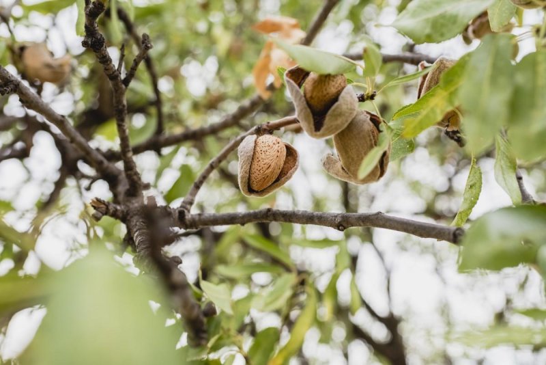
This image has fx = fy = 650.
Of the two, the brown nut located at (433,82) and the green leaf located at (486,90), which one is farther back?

It's the brown nut.

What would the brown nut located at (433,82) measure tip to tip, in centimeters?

Maybe 4.0 cm.

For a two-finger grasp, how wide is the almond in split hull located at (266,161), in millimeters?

Looks like 18 mm.

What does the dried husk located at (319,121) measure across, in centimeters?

Roughly 3.1 cm.

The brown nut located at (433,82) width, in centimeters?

Approximately 2.7 cm.

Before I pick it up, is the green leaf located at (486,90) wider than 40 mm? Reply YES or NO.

NO

